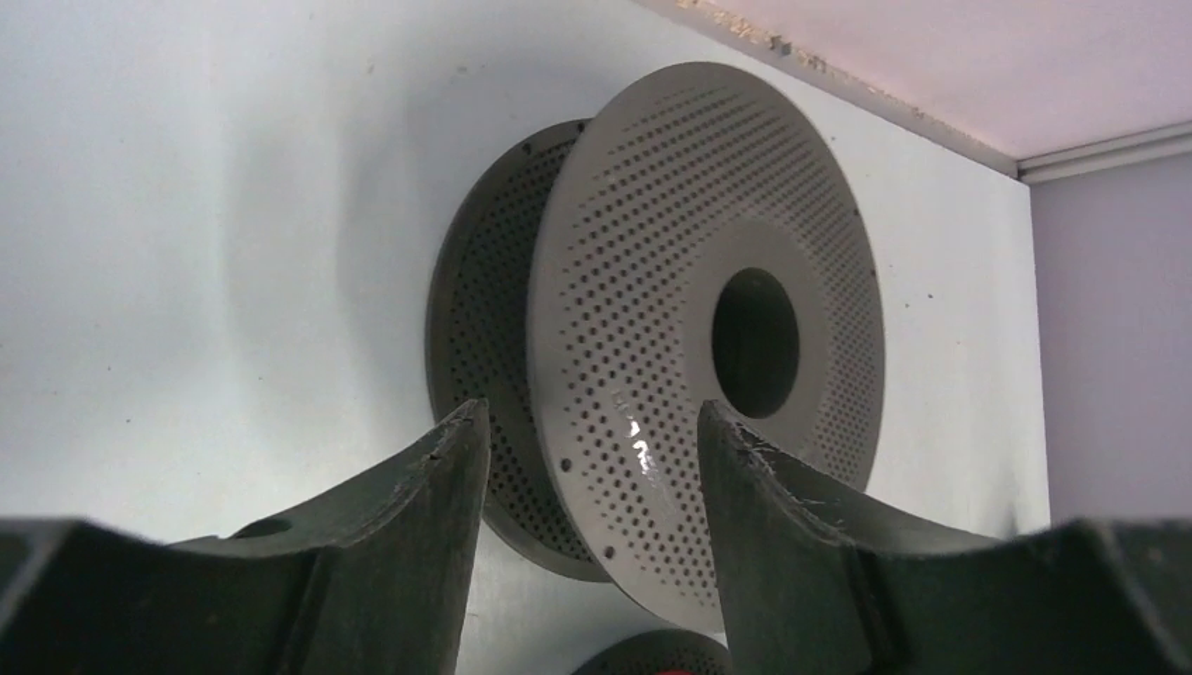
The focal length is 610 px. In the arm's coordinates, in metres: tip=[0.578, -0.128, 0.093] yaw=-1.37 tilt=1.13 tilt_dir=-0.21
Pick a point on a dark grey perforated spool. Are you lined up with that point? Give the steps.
Dark grey perforated spool: pixel (482, 270)
Going straight down, the gripper lands at: (564, 414)
Gap right in the picture ≈ 0.008 m, after correcting for the viewing angle (in raw pixels, the point is left of the landing spot)
Gap up in the picture ≈ 0.049 m
Picture right, in the arm's axes = (cos(yaw), sin(yaw)) = (cos(-1.37), sin(-1.37)) = (0.199, -0.980)
Picture up, in the arm's axes = (-sin(yaw), cos(yaw)) = (0.980, 0.199)
Move = gap right · picture right + gap up · picture up = 0.008 · (0.199, -0.980) + 0.049 · (0.980, 0.199) = (0.050, 0.002) m
New position = tip + move = (0.578, -0.128) + (0.050, 0.002) = (0.628, -0.126) m
Distance to move = √(0.050² + 0.002²) = 0.050 m
Lined up (within 0.02 m)? 0.050 ≥ 0.02, so no
